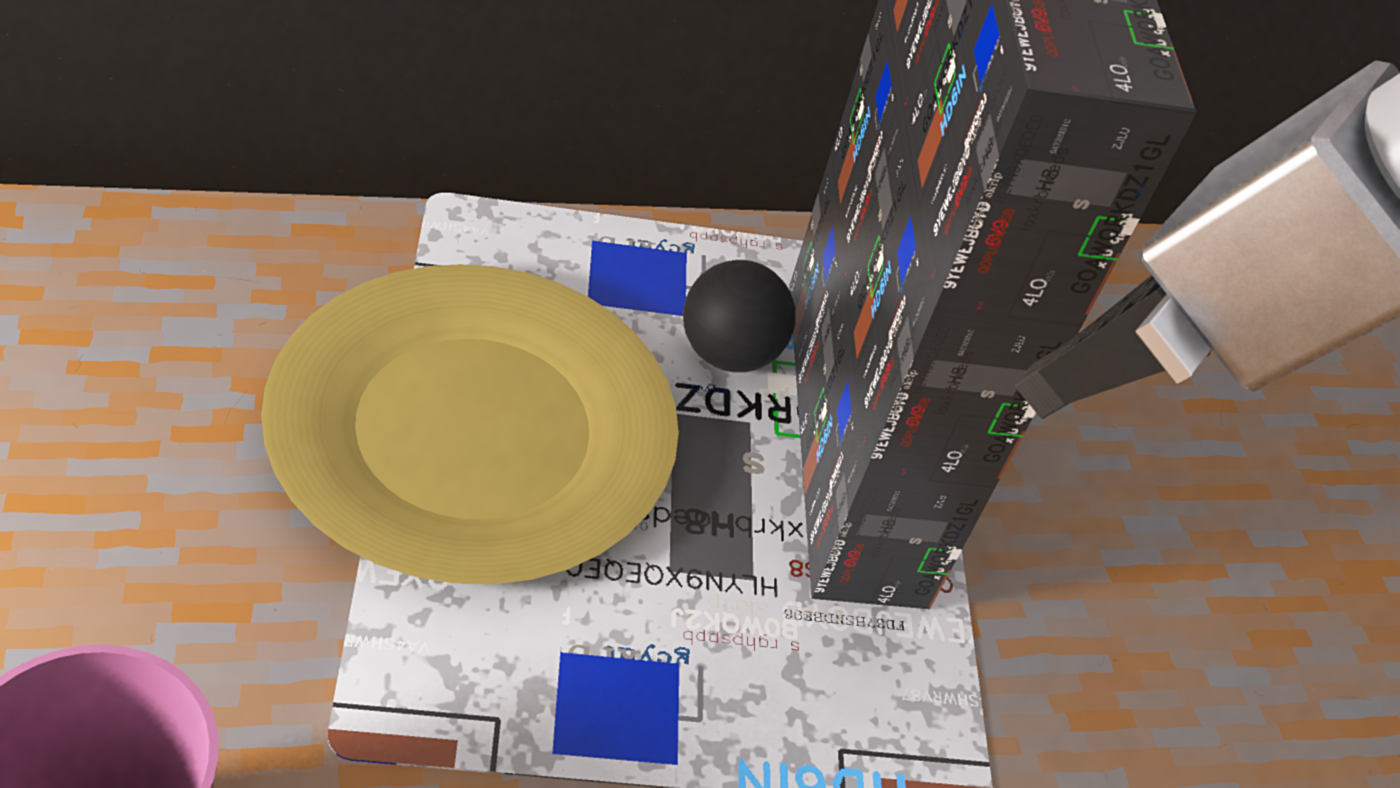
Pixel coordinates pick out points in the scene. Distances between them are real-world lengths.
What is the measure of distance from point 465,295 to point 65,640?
0.251m

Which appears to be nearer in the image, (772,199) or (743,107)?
(743,107)

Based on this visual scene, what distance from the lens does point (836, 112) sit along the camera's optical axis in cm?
113.7

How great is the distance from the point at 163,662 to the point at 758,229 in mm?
435

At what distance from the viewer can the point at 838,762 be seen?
2.089 ft

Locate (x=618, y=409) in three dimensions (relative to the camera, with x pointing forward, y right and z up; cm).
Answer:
(72.8, -3.9, -0.7)

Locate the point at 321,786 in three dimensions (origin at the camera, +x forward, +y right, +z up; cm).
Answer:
(59.2, -14.9, -15.4)

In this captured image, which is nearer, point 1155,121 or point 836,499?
point 1155,121

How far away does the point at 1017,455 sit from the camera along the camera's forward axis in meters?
0.770

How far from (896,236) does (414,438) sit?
0.813ft

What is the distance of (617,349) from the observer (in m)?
0.750

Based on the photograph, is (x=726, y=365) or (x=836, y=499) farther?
(x=726, y=365)

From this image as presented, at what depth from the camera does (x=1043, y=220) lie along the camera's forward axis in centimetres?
51.1

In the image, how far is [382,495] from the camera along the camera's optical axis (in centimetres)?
67.6

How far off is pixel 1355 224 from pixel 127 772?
18.02 inches

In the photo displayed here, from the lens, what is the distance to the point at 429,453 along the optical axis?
699mm

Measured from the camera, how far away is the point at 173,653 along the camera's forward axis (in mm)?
617

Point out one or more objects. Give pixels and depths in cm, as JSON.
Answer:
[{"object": "plate", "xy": [469, 424], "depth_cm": 71.4}, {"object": "ball", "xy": [739, 316], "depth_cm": 72.9}]
